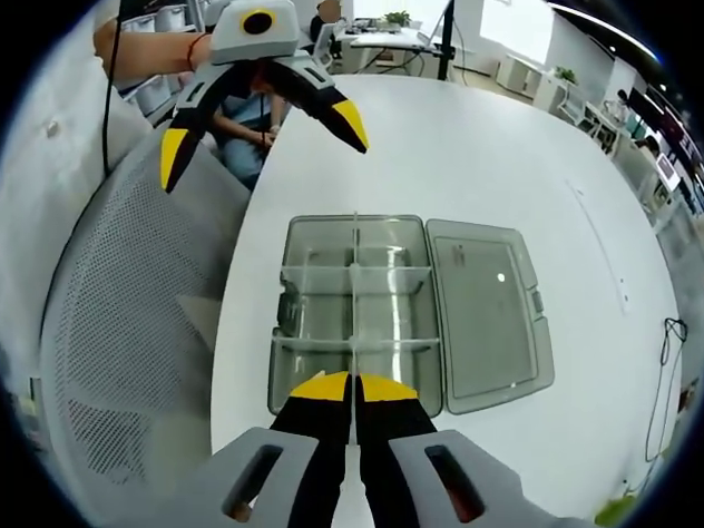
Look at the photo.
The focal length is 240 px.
what is distance between the spot at (527, 348) and the box located at (314, 314)
0.195 m

what depth is the spot at (293, 172) at
0.299 m

Depth to the spot at (201, 374), please.
0.196 m

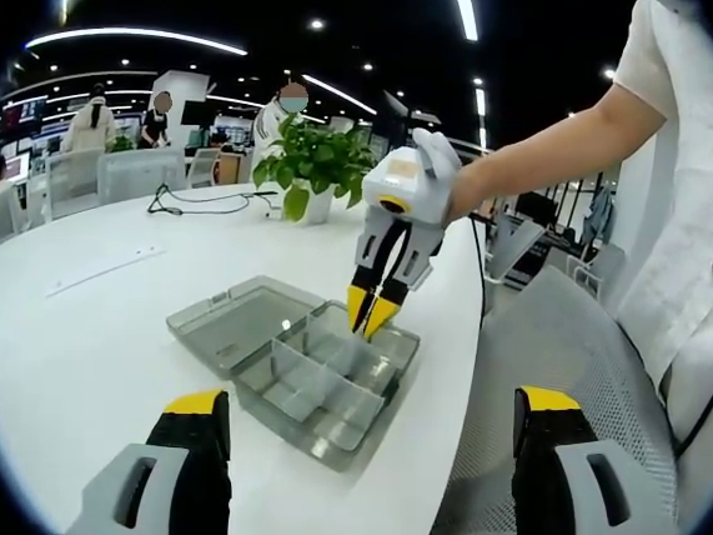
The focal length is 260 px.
what is distance between the spot at (342, 181) and the box located at (302, 435)
0.628 m

what depth is the box located at (302, 435) at
0.154 m

Depth to the spot at (532, 149), please.
0.218 m

